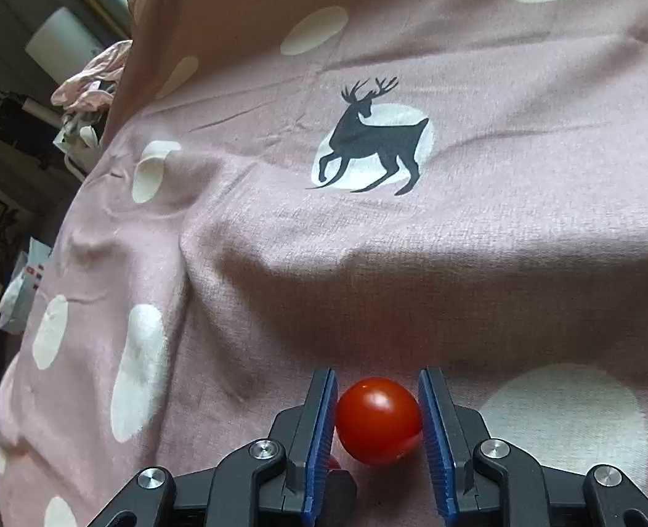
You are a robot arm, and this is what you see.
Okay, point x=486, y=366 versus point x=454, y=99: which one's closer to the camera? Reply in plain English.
Should be point x=486, y=366.
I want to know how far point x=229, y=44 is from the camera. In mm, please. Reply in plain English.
360 mm.
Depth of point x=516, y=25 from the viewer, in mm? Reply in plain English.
Close to 182 mm.
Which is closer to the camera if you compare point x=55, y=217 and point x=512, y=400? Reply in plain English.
It looks like point x=512, y=400 is nearer.
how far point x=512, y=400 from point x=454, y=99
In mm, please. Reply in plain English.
Roughly 155 mm in a straight line.
